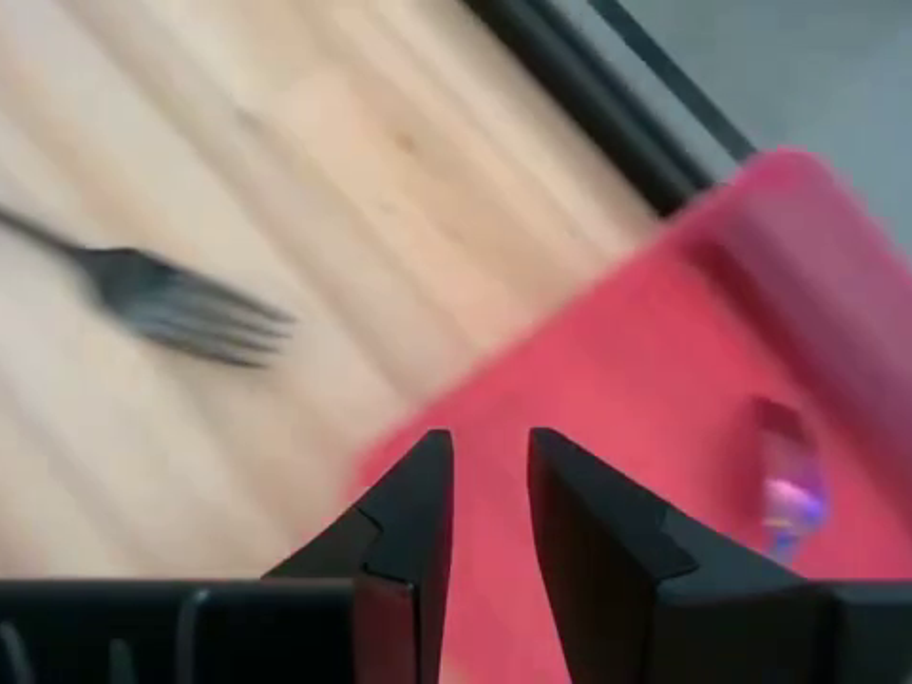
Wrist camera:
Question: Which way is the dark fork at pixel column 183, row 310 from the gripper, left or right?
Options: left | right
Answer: left

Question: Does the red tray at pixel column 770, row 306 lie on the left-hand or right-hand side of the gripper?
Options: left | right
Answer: right

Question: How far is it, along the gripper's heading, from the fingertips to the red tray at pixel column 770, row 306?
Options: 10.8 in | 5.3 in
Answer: 5.3 in

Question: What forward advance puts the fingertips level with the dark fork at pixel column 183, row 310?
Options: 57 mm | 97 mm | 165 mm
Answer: 97 mm

